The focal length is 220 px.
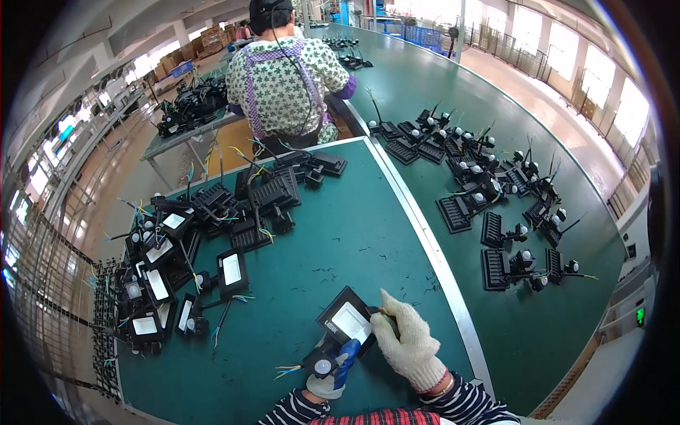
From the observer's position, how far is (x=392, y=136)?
2.293 feet

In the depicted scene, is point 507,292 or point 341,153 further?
point 341,153

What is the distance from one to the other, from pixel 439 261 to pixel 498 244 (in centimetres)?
18.9

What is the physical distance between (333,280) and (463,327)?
0.309 metres

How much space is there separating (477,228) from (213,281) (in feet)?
2.236

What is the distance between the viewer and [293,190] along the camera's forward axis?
1.802 ft

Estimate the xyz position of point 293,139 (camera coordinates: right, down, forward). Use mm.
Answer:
(-150, -287, 766)

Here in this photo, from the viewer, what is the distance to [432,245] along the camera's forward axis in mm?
477

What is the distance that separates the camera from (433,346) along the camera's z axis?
0.836 feet

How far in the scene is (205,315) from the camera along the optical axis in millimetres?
406

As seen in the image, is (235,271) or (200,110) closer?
(235,271)

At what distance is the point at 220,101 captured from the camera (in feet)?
3.394

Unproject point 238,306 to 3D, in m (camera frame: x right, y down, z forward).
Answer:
(-0.214, 0.202, 0.424)

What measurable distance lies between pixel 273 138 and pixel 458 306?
0.829m

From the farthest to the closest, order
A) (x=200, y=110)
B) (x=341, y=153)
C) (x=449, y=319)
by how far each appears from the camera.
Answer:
(x=200, y=110), (x=341, y=153), (x=449, y=319)

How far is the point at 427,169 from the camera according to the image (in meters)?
0.628

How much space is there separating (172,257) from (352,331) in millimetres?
471

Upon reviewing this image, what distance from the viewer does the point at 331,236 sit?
0.510 metres

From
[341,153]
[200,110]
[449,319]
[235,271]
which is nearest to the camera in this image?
[449,319]

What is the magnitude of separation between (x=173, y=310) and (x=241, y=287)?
0.235 m

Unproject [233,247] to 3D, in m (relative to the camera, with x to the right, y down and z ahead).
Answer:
(-0.243, 0.074, 0.487)

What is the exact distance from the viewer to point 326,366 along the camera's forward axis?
10.02 inches
